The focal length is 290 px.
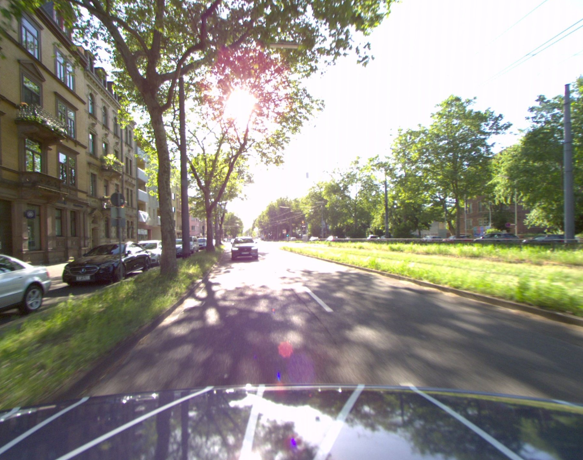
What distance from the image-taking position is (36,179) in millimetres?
15890

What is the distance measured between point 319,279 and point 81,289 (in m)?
8.46

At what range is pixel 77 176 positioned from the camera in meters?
21.9

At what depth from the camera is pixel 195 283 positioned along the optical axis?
9.60 meters

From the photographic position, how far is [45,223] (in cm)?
1776

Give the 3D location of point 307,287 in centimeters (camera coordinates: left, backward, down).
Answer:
(-46, -928, 183)

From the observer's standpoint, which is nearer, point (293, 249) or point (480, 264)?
point (480, 264)

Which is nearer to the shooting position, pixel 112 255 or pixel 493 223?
pixel 112 255

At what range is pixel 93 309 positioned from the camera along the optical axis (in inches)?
223

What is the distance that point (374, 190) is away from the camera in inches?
2338

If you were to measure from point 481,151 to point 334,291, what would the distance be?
32.3m

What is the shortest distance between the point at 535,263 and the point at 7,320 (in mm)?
17321

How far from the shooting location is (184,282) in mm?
9482

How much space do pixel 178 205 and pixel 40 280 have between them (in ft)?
188

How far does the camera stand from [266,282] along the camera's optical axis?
1049 cm

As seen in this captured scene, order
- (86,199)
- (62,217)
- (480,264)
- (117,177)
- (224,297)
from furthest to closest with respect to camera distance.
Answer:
(117,177) → (86,199) → (62,217) → (480,264) → (224,297)

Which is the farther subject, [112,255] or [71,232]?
[71,232]

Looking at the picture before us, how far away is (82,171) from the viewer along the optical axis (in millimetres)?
22680

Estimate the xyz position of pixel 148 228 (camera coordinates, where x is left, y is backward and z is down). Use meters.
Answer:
(20.25, -39.61, -0.19)

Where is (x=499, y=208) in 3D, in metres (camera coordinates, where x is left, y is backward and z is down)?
(-39.24, -60.74, -4.04)

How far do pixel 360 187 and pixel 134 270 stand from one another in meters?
51.6

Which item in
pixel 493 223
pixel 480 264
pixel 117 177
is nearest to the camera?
pixel 480 264

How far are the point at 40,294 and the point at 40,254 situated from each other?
15075 mm
